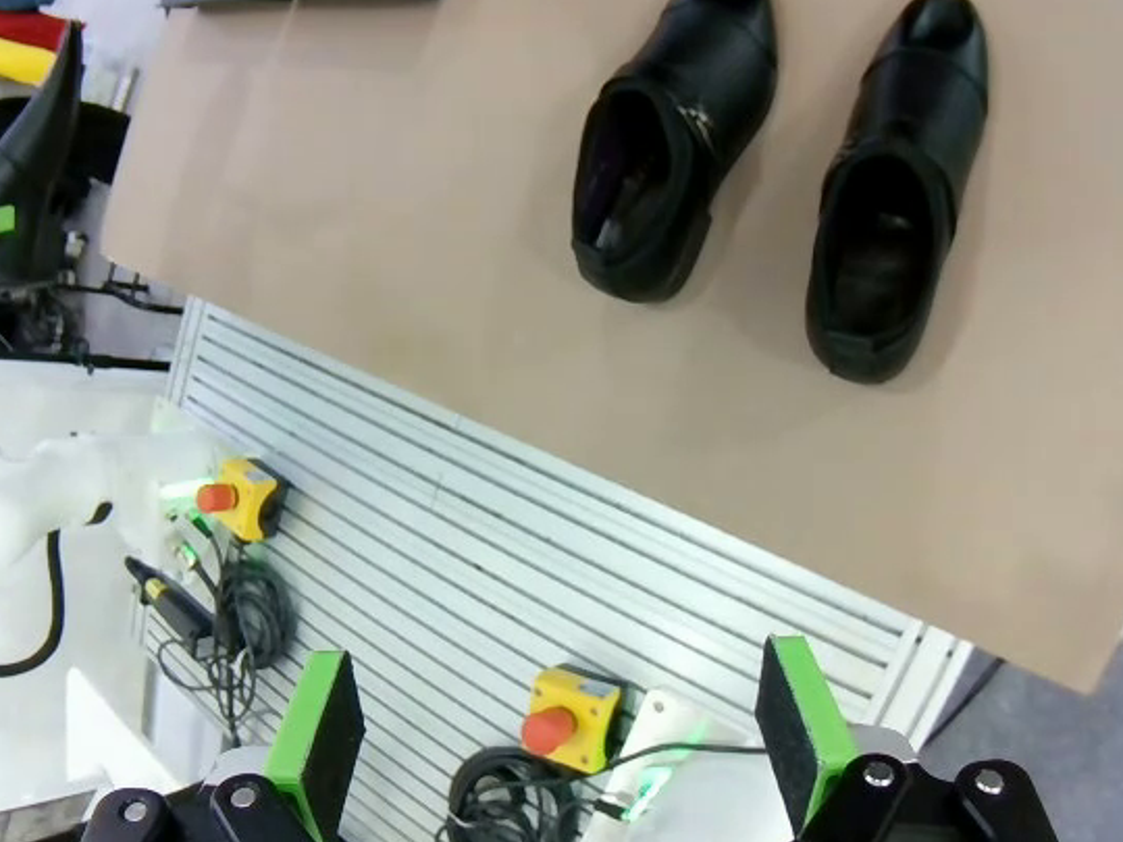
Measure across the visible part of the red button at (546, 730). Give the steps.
Actual span ~ 4.9 cm
Edges: (522, 742), (573, 717)
Span in pixels = sqrt((573 - 522)**2 + (742 - 717)**2) = 57 px
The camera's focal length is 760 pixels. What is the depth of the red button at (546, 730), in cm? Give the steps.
Depth = focal length * actual span / span in pixels = 760 * 4.9 / 57 = 65.3 cm
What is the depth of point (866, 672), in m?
0.57
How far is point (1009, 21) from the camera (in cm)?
38.5
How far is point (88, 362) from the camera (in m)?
1.10
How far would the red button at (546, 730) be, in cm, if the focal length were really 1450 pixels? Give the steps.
Depth = focal length * actual span / span in pixels = 1450 * 4.9 / 57 = 124.6 cm
